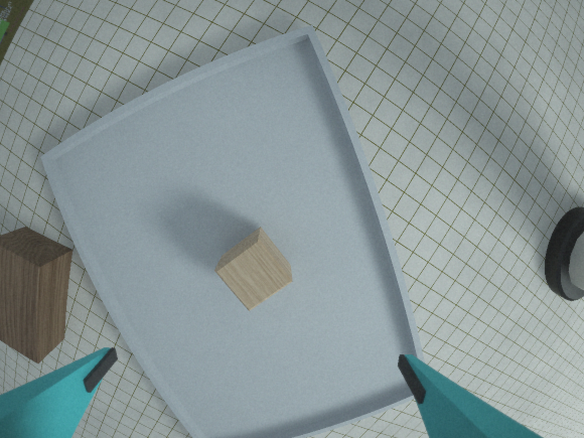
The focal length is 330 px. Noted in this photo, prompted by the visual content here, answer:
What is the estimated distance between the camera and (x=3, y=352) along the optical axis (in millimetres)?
236

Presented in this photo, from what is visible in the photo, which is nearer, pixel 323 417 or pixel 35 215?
pixel 35 215

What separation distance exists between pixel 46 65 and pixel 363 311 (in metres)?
0.314

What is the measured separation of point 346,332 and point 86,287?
21.0cm

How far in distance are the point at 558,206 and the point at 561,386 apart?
0.243 meters

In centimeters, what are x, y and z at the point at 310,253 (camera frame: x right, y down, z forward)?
(1.3, 2.3, 22.6)

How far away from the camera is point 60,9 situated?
7.19 inches

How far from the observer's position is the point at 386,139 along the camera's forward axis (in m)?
0.217

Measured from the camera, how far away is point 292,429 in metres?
0.257

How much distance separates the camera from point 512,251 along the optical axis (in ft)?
0.782

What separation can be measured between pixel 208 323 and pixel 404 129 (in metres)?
0.199

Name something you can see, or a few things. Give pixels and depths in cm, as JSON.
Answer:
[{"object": "block", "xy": [254, 269], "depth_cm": 19.1}, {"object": "tray", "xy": [207, 196], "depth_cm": 21.6}]

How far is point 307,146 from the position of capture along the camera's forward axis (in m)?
0.213

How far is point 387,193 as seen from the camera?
0.735ft

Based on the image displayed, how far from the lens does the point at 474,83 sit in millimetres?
211

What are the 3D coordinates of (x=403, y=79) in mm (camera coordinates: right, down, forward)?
(78, -98, 209)
